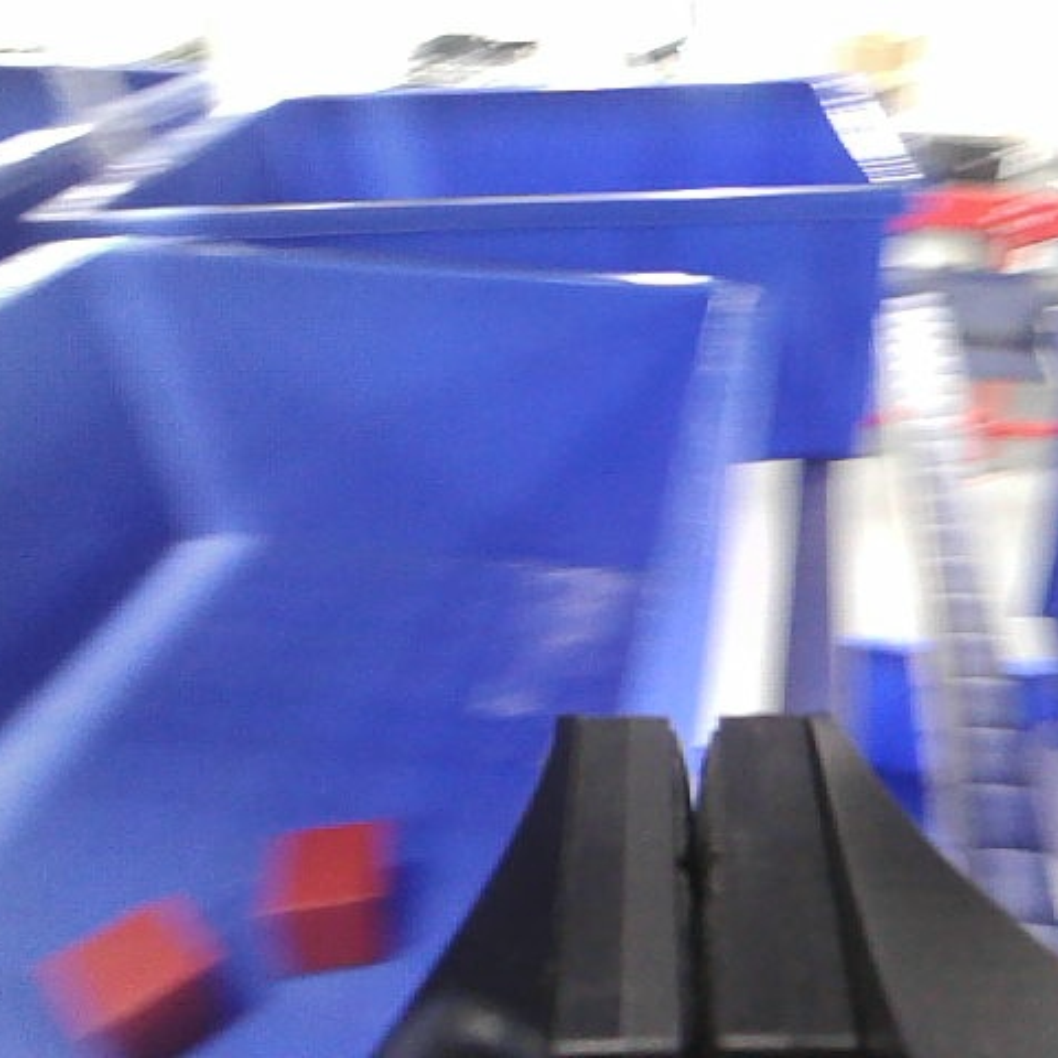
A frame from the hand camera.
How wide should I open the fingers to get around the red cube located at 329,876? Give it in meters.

Roughly 0.042 metres

